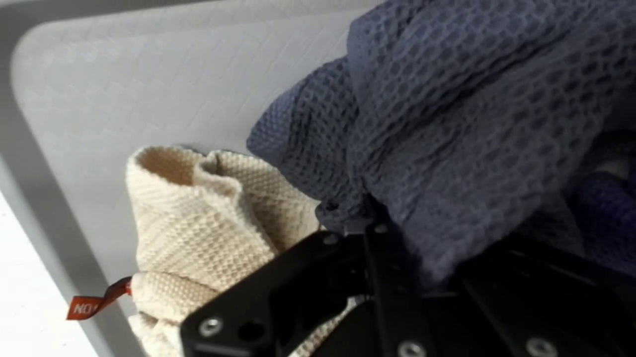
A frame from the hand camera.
Operator: Is it the case that the grey tray seen at <124, 94> lies farther from the camera than the slate-blue waffle-weave towel seen at <476, 109>?
Robot: yes
Operator: What's the camera's distance to the spot at <108, 89>?
Robot: roughly 173 mm
Operator: I'd like to know which is nearer the camera: the spot at <252, 161> or the spot at <467, 59>.
Robot: the spot at <467, 59>
Operator: What's the distance between the grey tray seen at <124, 94> and the slate-blue waffle-weave towel seen at <476, 109>?
Robot: roughly 156 mm
Operator: Depth of the spot at <566, 36> from the viewer?
Robot: roughly 108 mm
Operator: Tell me the distance from the viewpoint to the spot at <5, 309>.
Robot: roughly 259 mm
Operator: Is the spot at <475, 80> more in the foreground than the spot at <47, 30>?
Robot: yes
